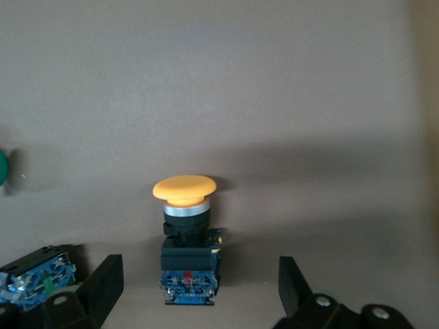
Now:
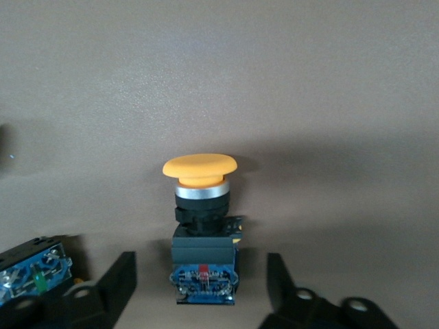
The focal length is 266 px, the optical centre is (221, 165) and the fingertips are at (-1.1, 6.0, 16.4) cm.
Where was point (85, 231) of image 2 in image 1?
[87, 241]
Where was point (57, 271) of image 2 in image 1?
[63, 276]
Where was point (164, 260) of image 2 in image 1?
[156, 265]
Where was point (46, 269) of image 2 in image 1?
[53, 274]
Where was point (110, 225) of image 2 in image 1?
[109, 236]
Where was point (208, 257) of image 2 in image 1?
[191, 265]
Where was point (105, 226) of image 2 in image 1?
[104, 236]
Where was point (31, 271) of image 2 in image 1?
[41, 276]
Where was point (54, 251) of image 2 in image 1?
[60, 259]
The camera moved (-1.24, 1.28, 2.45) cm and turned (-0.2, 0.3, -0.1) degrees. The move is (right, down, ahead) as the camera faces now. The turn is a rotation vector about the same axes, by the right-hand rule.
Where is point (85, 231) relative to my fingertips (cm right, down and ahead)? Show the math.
In image 1: (87, 241)
Lens distortion: small
Without the rotation = (87, 241) rotated by (0.2, -0.3, 0.1) degrees = (85, 240)
Parallax in y = 240 - 231 = 9 px, too small to triangulate
Depth ≈ 17.5 cm
Right of the camera = (x - centre x) · depth / focal length = (85 - 221) · 17.5 / 266 = -8.9 cm
Down from the camera = (y - centre y) · depth / focal length = (231 - 165) · 17.5 / 266 = 4.3 cm
From the fingertips = (right, down, depth) - fingertips = (-8.9, 4.3, 17.5) - (-1.1, 6.0, 16.4) = (-7.8, -1.7, 1.1) cm
Would closing now pinch that exact spot? no
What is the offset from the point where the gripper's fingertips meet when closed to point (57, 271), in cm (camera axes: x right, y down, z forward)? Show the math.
In image 1: (63, 276)
Lens distortion: small
Without the rotation = (63, 276) rotated by (0.2, -0.3, 0.1) degrees = (61, 275)
Parallax in x = 61 - 57 = 4 px, too small to triangulate
Depth ≈ 15.9 cm
Right of the camera = (x - centre x) · depth / focal length = (57 - 221) · 15.9 / 266 = -9.8 cm
Down from the camera = (y - centre y) · depth / focal length = (271 - 165) · 15.9 / 266 = 6.3 cm
From the fingertips = (right, down, depth) - fingertips = (-9.8, 6.3, 15.9) - (-1.1, 6.0, 16.4) = (-8.7, 0.3, -0.5) cm
Would closing now pinch that exact spot? no
